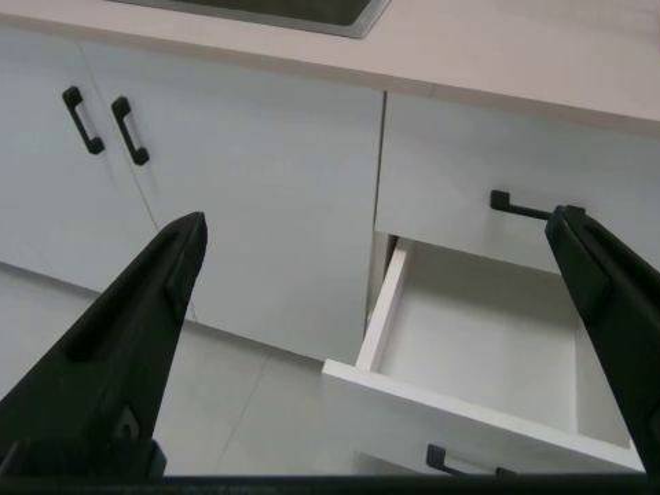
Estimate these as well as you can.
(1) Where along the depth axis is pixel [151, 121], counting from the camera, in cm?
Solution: 62.1 cm from the camera.
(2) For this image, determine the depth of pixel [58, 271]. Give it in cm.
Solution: Somewhere near 105.1 cm.
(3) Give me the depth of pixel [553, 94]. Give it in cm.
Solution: The camera is 42.0 cm from pixel [553, 94].
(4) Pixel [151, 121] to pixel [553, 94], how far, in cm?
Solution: That's roughly 49.7 cm.
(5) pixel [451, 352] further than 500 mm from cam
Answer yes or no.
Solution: Yes
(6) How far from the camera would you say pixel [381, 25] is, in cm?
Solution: It's 53.4 cm away.
